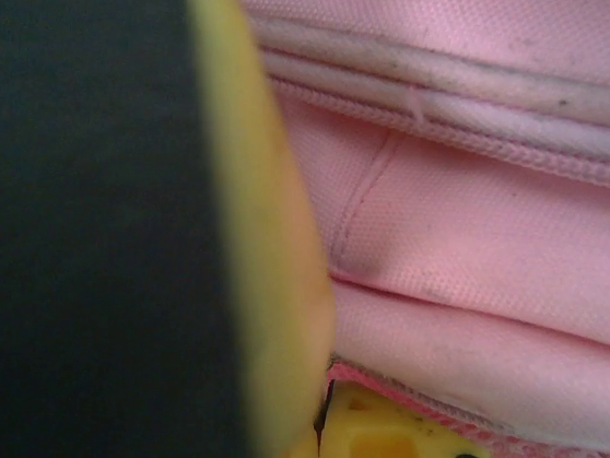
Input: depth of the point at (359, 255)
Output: approximately 90 millimetres
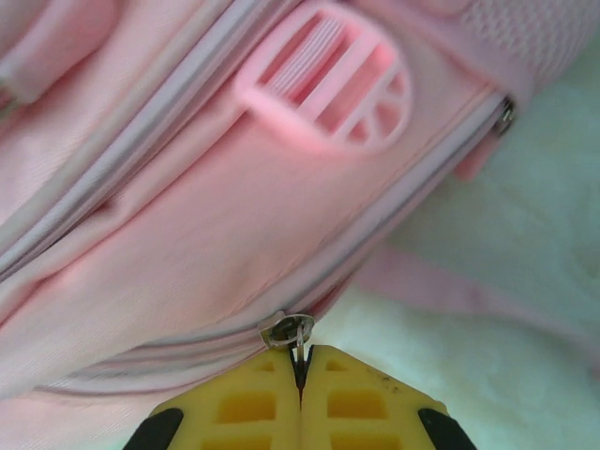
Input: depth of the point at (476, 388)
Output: approximately 147 millimetres
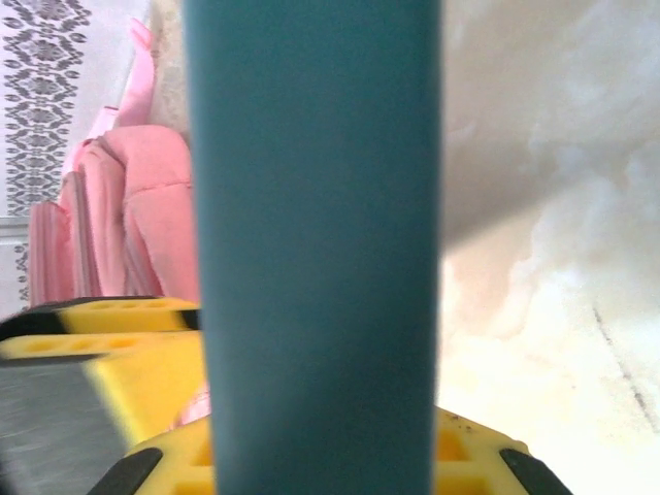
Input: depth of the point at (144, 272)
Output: approximately 252 millimetres
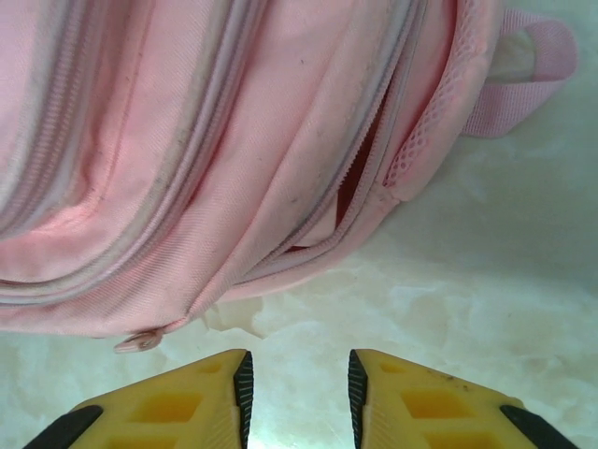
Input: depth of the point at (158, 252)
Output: approximately 117 millimetres
